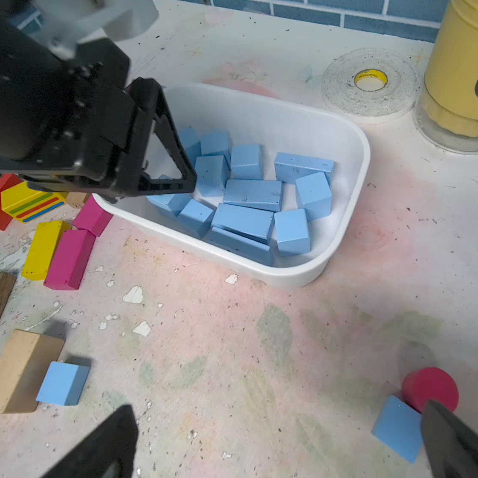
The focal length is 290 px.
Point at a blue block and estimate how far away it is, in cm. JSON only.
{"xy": [396, 427], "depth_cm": 20.9}
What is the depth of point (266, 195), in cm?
30.3
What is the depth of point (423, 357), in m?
0.240
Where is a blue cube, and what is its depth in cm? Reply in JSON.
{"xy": [314, 196], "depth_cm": 28.0}
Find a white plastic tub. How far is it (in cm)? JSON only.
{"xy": [288, 127], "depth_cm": 30.8}
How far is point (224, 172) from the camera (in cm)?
31.8
